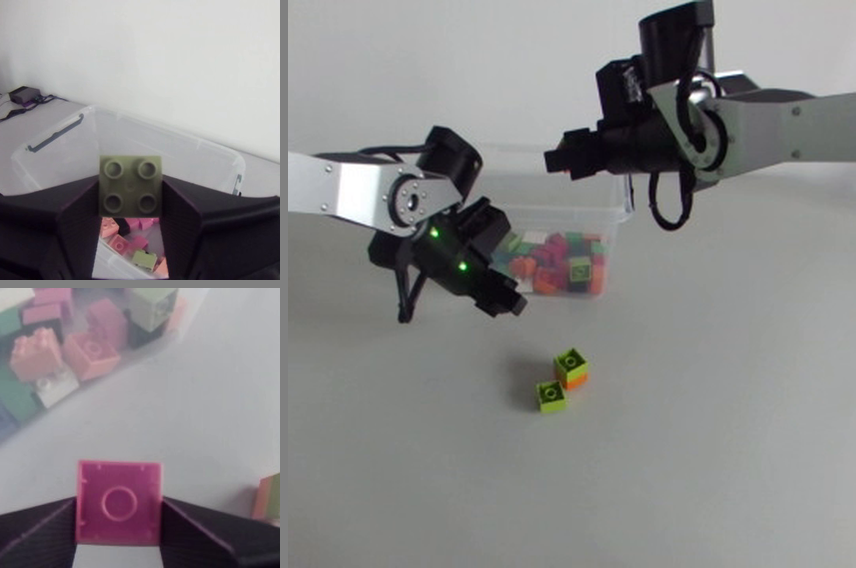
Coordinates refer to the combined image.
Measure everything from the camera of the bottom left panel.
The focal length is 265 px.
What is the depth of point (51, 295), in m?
0.10
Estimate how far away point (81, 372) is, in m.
0.18
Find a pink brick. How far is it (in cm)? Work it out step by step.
Location: (119, 501)
Endpoints: (117, 545), (120, 462)
Span in the image = sqrt((120 - 117)**2 + (545 - 462)**2) = 83 px
Real span ~ 3.1 cm
Distance = focal length * real span / span in the image = 265 * 3.1 / 83 = 9.9 cm
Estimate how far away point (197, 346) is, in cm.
22.4
